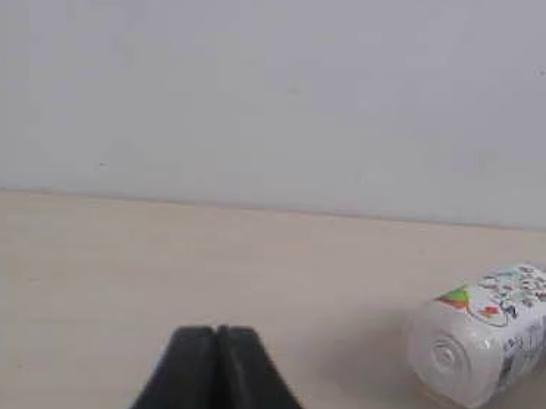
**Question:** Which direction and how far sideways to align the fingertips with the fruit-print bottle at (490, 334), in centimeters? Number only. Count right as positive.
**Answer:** +17.0

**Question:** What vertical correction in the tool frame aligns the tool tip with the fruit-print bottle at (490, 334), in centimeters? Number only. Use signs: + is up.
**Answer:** -17.3

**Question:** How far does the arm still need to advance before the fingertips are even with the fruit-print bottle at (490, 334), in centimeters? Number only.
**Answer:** 29.1

